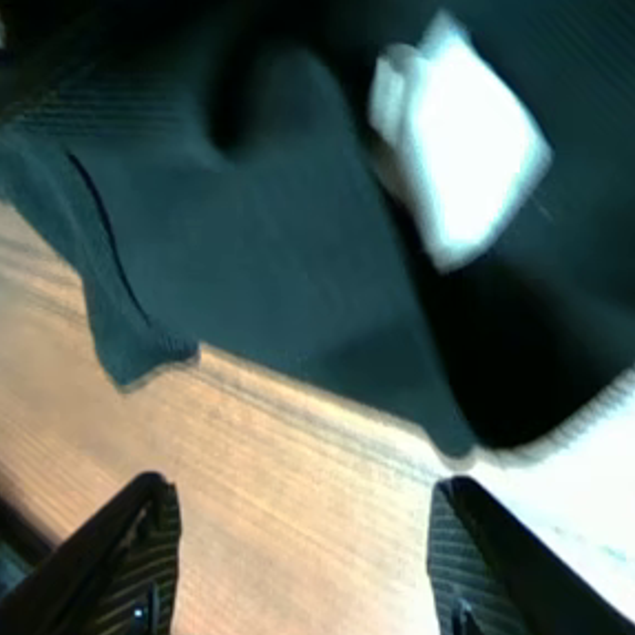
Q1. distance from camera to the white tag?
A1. 13.6 centimetres.

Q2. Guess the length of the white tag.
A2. 4.0 centimetres.

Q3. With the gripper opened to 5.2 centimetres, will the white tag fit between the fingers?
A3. Yes.

